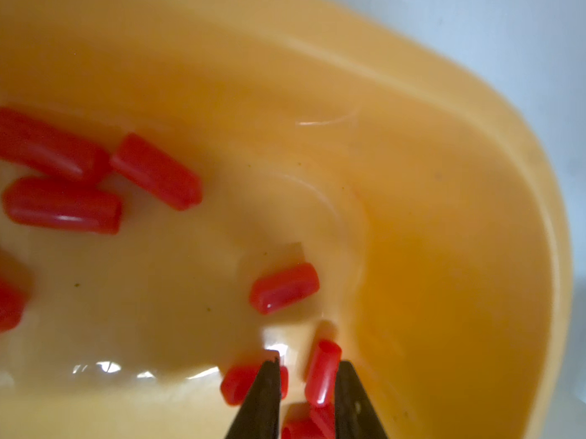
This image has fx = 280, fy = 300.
point (295, 262) depth from viewpoint:
10.3 cm
point (401, 403) distance to camera:
9.3 cm
sensor-to-point (156, 267) distance:
8.9 cm
direct distance point (531, 409)–point (156, 267):
10.3 cm
point (223, 216) depth estimate:
9.1 cm
point (148, 328) depth value:
9.2 cm
